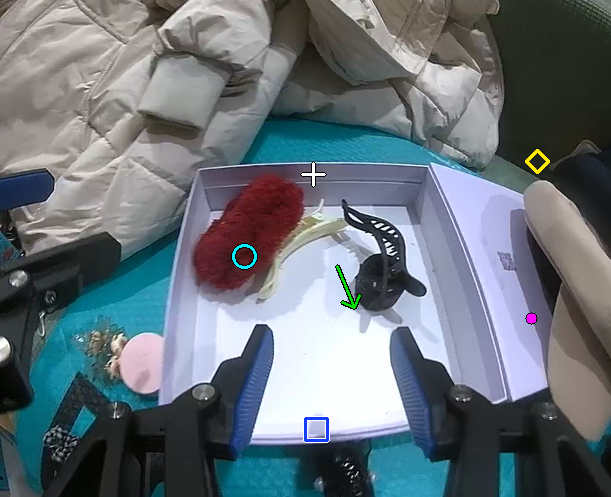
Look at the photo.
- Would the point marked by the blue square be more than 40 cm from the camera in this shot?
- No.
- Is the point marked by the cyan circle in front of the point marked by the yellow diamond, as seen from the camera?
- Yes.
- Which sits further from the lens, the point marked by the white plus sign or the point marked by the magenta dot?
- The point marked by the white plus sign.
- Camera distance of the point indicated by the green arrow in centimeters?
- ~25.6 cm.
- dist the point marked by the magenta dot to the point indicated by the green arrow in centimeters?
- ~15.3 cm.
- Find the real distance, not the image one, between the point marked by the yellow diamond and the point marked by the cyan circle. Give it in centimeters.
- ~46.7 cm.
